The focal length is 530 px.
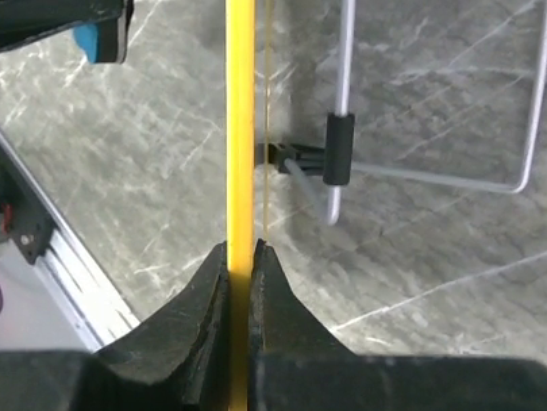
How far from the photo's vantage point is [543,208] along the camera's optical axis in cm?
25.3

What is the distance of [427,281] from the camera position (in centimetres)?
29.7

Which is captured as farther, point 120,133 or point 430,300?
point 120,133

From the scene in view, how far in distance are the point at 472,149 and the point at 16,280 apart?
528 millimetres

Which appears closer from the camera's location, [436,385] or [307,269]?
[436,385]

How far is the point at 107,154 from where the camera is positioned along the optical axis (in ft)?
1.483

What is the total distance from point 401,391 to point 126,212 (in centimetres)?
44.0

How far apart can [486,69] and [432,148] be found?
0.047 meters

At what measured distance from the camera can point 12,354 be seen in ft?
0.112

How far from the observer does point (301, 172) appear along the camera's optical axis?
0.324 metres

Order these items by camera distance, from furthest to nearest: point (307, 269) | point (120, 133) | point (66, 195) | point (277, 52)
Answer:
point (66, 195) > point (120, 133) > point (307, 269) > point (277, 52)

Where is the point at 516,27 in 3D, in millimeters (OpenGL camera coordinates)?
(113, 82, -244)

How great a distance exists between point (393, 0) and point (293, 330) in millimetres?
235

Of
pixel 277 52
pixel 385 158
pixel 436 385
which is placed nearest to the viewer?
pixel 436 385

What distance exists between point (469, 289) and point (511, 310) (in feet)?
0.073

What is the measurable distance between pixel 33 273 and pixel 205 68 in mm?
344

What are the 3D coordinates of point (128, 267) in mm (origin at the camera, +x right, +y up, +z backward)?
(-128, -54, -467)

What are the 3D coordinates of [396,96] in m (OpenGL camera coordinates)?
(0.066, 0.059, -0.285)

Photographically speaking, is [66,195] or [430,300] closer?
[430,300]

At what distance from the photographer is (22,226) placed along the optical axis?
549mm

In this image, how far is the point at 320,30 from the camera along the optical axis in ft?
0.997

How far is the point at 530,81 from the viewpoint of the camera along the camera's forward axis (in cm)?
24.5

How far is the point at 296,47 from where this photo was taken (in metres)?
0.317
